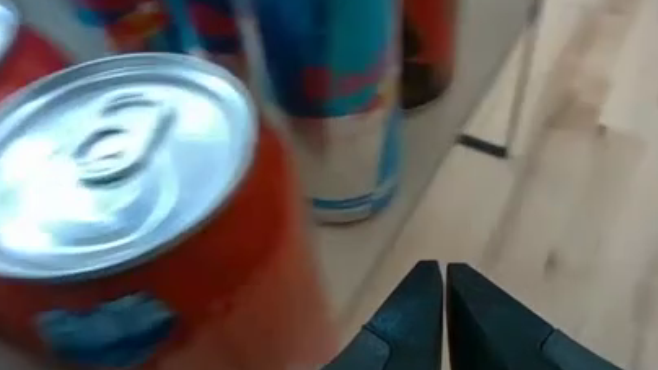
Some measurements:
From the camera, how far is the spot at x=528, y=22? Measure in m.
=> 0.318 meters.
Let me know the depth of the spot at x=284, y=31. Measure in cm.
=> 15.8 centimeters.
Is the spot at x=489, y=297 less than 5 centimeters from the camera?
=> No.
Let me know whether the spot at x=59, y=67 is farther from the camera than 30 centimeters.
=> No.
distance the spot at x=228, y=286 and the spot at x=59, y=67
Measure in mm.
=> 83 millimeters.
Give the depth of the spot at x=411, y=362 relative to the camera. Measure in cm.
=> 6.3 centimeters.
